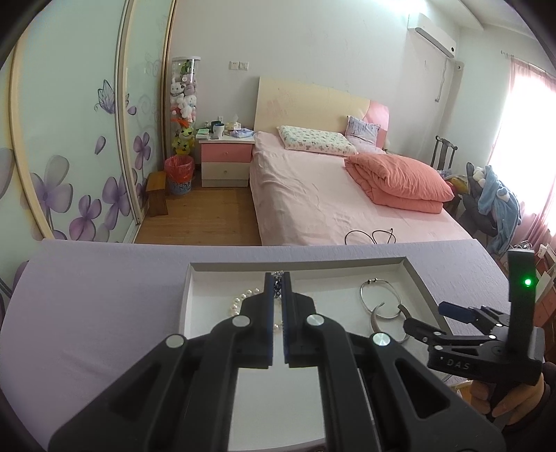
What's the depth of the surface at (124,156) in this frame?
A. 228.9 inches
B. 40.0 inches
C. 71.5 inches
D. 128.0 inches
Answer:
B. 40.0 inches
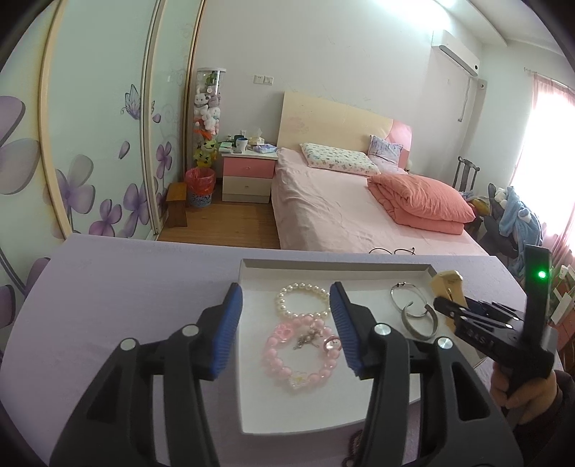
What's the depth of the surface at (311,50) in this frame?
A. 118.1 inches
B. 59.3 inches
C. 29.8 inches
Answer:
B. 59.3 inches
